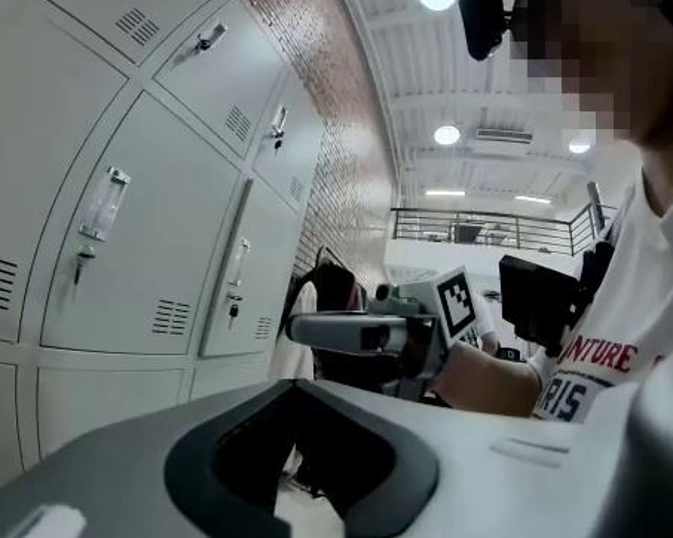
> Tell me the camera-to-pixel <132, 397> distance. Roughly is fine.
25 centimeters
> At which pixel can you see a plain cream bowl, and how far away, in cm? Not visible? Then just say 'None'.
None
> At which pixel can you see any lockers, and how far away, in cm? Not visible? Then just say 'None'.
<132, 242>, 25 centimeters
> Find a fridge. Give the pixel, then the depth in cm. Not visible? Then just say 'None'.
None
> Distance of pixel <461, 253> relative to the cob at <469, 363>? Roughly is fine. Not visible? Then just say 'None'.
None
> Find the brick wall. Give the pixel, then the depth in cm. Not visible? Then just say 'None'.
<332, 94>, 199 centimeters
